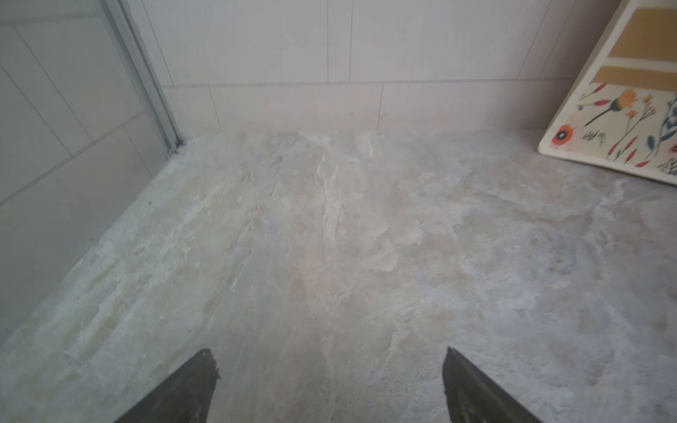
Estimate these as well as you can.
Can you tell how far the spot at pixel [417, 29] is from the camera, in cm? The depth is 36.2 cm.
Can you tell how far the spot at pixel [494, 38] is from the camera, in cm? The depth is 37.1 cm.
Can you tell how far the spot at pixel [525, 240] is from the camera, in cm? The depth is 23.6 cm.
Can you tell how far the spot at pixel [606, 124] is from the camera, in cm? The depth is 31.4 cm.
Can you tell how far the spot at pixel [418, 386] is from the camera, in cm? The depth is 15.1 cm.
